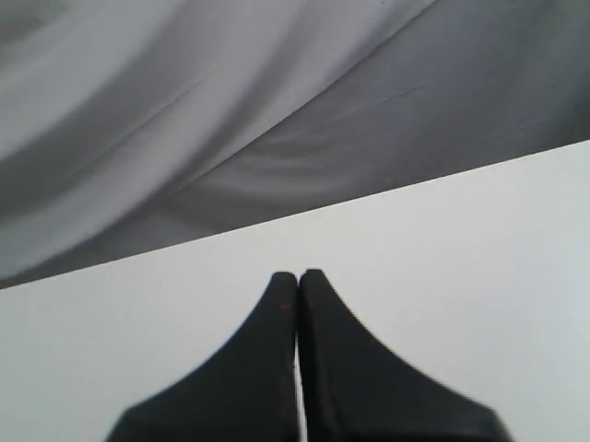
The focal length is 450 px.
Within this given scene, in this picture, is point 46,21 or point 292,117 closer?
point 46,21

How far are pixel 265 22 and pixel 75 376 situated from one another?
2.342 ft

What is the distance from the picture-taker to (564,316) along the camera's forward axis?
0.438 meters

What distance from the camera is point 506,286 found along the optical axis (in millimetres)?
479

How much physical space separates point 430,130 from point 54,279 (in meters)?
0.913

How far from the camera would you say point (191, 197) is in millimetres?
1124

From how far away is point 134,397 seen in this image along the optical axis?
0.488m

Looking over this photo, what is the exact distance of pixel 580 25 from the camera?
3.577ft

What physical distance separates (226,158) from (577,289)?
2.612 ft

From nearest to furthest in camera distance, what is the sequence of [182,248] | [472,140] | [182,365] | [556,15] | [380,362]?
[380,362]
[182,365]
[182,248]
[556,15]
[472,140]

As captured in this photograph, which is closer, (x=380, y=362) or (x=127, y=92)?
(x=380, y=362)

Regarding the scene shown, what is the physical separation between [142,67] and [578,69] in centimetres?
105.2

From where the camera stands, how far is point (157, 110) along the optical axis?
0.975 metres

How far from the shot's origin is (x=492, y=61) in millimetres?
1099

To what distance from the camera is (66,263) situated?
1.150 m

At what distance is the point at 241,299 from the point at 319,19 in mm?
645

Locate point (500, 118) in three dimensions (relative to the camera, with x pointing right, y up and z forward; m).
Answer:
(0.538, 0.214, 1.191)

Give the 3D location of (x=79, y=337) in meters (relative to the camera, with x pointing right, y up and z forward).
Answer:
(-0.268, -0.172, 0.576)

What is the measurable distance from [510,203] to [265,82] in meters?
0.604

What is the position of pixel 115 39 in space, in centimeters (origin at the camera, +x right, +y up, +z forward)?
(-34.0, 30.9, 87.7)

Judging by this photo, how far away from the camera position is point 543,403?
383 mm

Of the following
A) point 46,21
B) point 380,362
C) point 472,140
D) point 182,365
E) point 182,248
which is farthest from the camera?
point 472,140

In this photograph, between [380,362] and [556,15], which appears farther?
[556,15]
